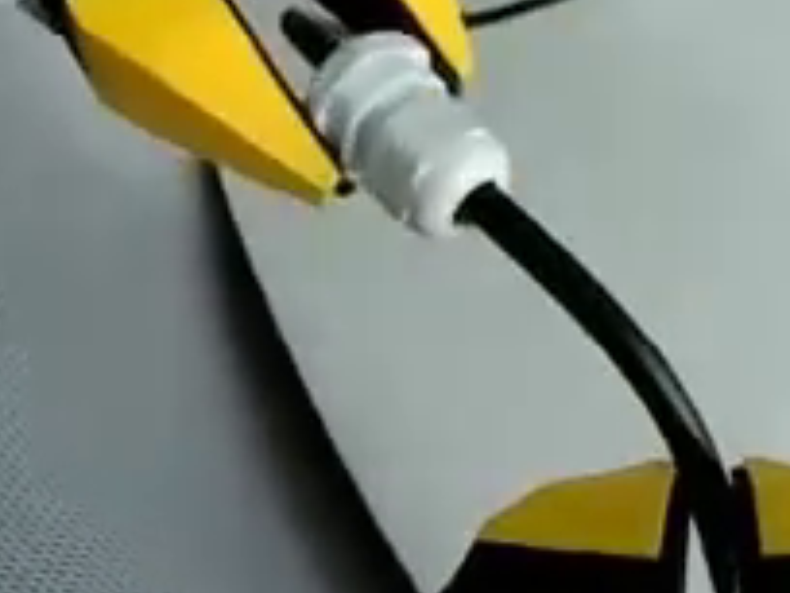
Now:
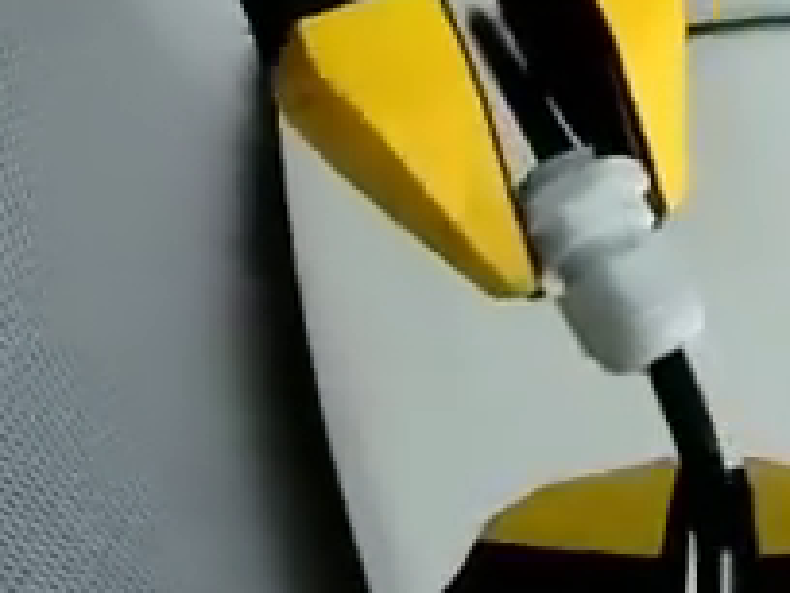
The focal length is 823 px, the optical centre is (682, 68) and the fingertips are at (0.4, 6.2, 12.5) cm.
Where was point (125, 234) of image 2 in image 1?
[115, 352]
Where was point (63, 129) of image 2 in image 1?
[32, 278]
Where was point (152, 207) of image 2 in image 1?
[134, 322]
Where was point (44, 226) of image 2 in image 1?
[39, 366]
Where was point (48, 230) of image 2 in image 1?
[42, 368]
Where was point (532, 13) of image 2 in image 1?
out of view
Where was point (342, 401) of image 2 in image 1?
[355, 438]
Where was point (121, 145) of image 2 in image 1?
[89, 276]
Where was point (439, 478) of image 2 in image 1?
[459, 480]
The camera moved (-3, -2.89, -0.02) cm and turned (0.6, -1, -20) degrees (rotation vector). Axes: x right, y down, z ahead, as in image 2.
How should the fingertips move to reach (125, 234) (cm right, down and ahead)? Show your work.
Match in image 1: (115, 352)
Lens distortion: too large to triangulate
Depth ≈ 22.6 cm
Right of the camera ≈ -18.7 cm
Down from the camera ≈ 5.6 cm
From the fingertips = (right, down, depth) - fingertips = (-18.7, 5.6, 22.6) - (0.4, 6.2, 12.5) = (-19.1, -0.6, 10.1) cm
Between the fingers? no
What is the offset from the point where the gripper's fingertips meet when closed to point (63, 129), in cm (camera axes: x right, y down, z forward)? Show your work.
Match in image 1: (32, 278)
Lens distortion: too large to triangulate
Depth ≈ 21.1 cm
Right of the camera ≈ -20.1 cm
Down from the camera ≈ 2.0 cm
From the fingertips = (right, down, depth) - fingertips = (-20.1, 2.0, 21.1) - (0.4, 6.2, 12.5) = (-20.5, -4.2, 8.6) cm
Between the fingers? no
